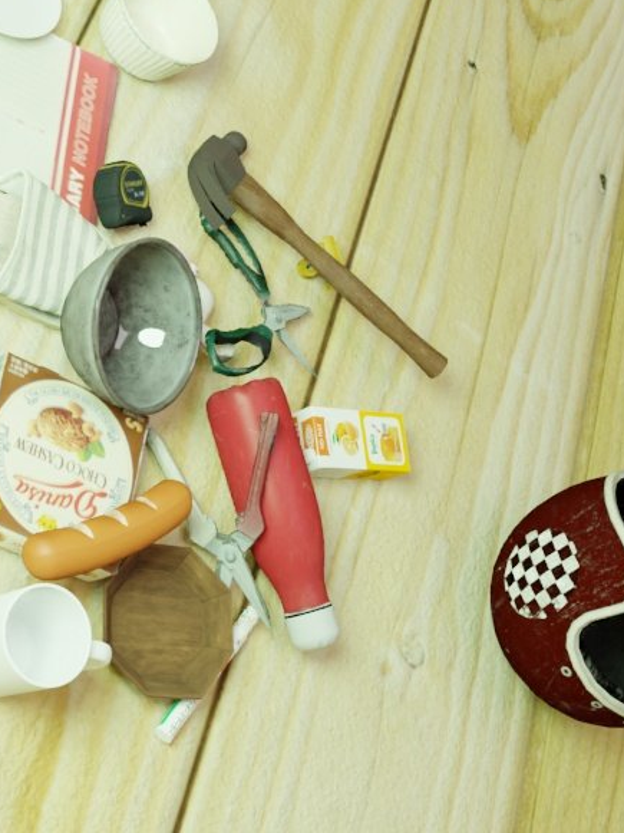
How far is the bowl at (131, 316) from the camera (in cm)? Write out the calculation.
Edge pixels: (142, 237), (142, 417)
Real span parallel to the image plane ~ 14.9 cm
Apparent span = 417 - 237 = 180 px
Focal length ~ 1320 px
Distance from the camera = focal length * real span / apparent span = 1320 * 14.9 / 180 = 109.3 cm
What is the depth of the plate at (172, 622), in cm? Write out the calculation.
Edge pixels: (172, 545), (172, 700)
Real span parallel to the image plane ~ 12.8 cm
Apparent span = 700 - 545 = 155 px
Distance from the camera = focal length * real span / apparent span = 1320 * 12.8 / 155 = 109.0 cm
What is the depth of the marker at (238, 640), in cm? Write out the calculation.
Edge pixels: (257, 608), (159, 740)
Real span parallel to the image plane ~ 13.8 cm
Apparent span = sqrt((257 - 159)**2 + (740 - 608)**2) = 164 px
Distance from the camera = focal length * real span / apparent span = 1320 * 13.8 / 164 = 111.1 cm
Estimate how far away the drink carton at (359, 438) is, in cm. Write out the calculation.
Edge pixels: (300, 441), (407, 445)
Real span parallel to the image plane ~ 10.2 cm
Apparent span = sqrt((407 - 300)**2 + (445 - 441)**2) = 107 px
Distance from the camera = focal length * real span / apparent span = 1320 * 10.2 / 107 = 125.8 cm
